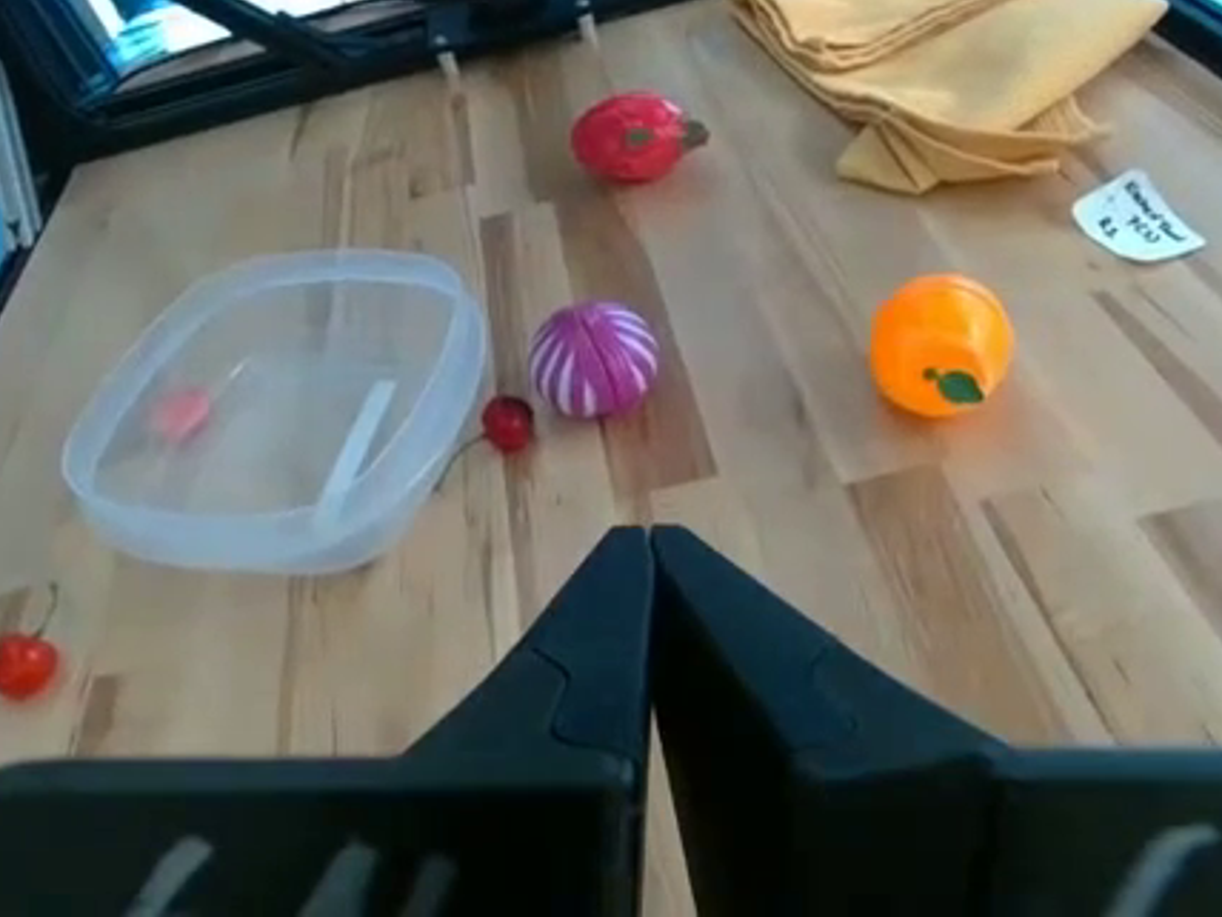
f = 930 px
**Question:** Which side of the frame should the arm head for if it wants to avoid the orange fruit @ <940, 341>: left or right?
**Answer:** Left.

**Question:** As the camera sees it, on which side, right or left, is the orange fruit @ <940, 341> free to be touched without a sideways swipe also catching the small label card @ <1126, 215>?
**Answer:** Left.

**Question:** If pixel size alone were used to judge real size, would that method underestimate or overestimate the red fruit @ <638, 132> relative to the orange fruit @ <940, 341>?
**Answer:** Underestimate.

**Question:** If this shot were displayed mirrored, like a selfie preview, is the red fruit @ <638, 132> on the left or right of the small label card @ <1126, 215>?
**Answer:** Right.

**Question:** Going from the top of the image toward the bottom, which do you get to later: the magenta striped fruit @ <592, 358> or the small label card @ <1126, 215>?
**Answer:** The magenta striped fruit.

